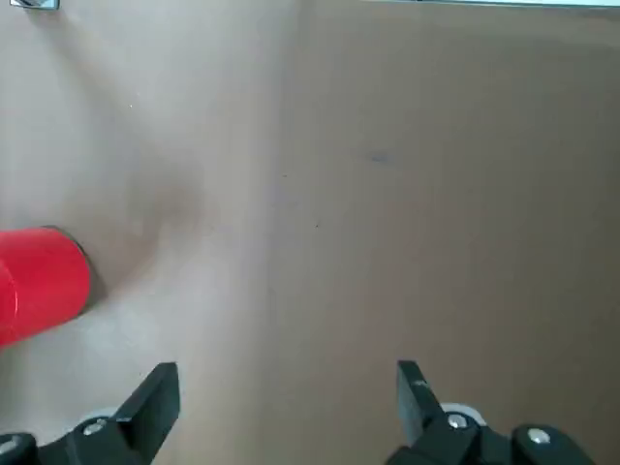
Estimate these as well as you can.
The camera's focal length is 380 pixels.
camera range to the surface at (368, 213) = 64.5 centimetres
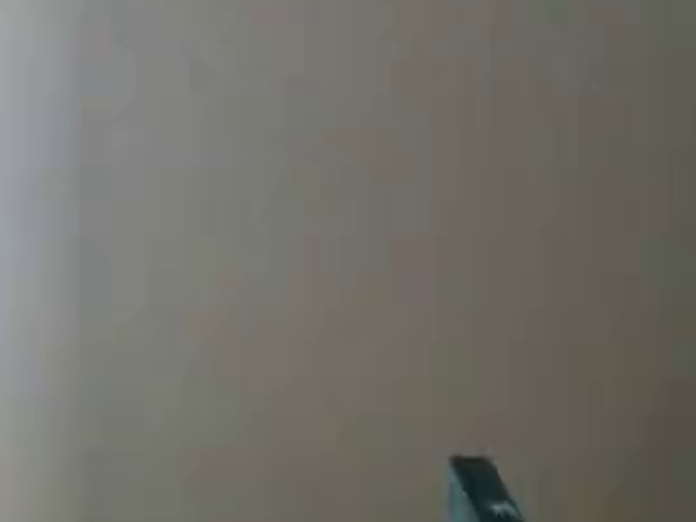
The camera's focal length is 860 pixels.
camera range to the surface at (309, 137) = 62.0 centimetres
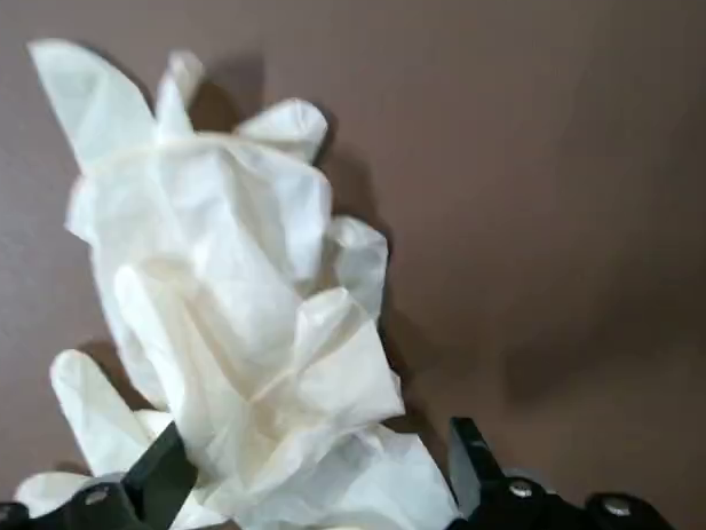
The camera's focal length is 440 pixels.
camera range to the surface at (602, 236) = 15.6 centimetres
